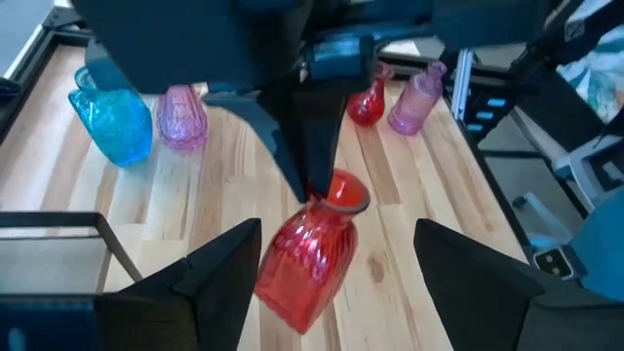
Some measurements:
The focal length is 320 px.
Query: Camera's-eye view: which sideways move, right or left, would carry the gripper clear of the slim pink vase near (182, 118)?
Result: right
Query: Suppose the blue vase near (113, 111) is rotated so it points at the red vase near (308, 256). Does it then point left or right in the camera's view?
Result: right
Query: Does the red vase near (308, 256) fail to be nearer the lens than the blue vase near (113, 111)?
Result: no
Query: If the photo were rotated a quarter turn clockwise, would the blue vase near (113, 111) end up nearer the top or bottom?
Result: top
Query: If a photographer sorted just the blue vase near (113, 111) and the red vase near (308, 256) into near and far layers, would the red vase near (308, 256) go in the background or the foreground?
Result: the foreground
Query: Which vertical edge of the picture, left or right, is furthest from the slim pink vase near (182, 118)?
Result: right
